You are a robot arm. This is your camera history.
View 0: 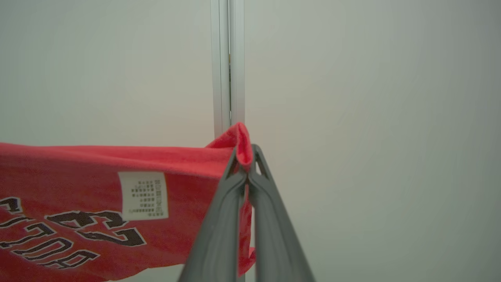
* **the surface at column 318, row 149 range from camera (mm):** 454
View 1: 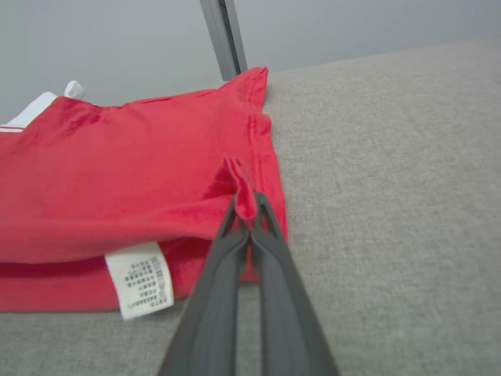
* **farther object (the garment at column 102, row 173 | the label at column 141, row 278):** garment
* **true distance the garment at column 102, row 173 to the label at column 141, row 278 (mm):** 130
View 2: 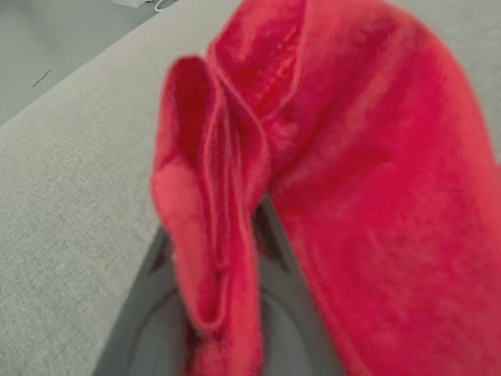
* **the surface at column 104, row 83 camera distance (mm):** 416
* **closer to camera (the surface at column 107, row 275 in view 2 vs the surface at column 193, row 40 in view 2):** surface at column 107, row 275 in view 2
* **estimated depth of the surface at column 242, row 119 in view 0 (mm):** 462
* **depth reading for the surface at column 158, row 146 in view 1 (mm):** 222
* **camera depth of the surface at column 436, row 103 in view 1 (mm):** 194
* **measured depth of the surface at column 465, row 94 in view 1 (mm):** 196
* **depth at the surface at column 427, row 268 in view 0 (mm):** 450
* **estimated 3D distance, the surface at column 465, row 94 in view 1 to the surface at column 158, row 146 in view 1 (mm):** 256
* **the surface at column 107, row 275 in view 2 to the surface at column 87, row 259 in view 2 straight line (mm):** 19
